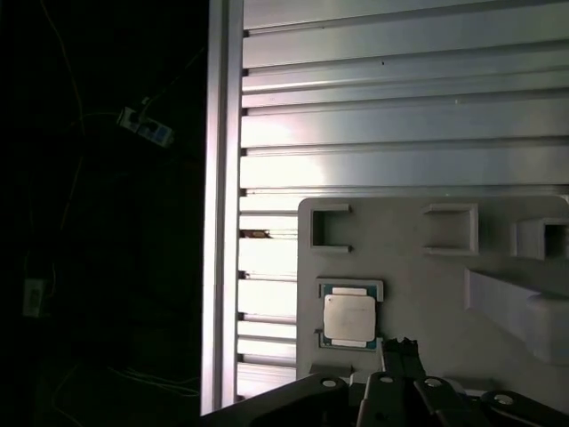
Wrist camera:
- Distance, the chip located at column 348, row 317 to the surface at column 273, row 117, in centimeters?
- 19.1 cm.
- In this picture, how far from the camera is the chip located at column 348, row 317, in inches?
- 11.3 in.
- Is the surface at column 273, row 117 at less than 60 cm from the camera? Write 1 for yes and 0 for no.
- 1
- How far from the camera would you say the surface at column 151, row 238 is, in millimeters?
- 1246 mm.
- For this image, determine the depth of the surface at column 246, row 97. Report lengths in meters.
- 0.336 m.
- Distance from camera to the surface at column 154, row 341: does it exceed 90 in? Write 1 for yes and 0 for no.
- 0
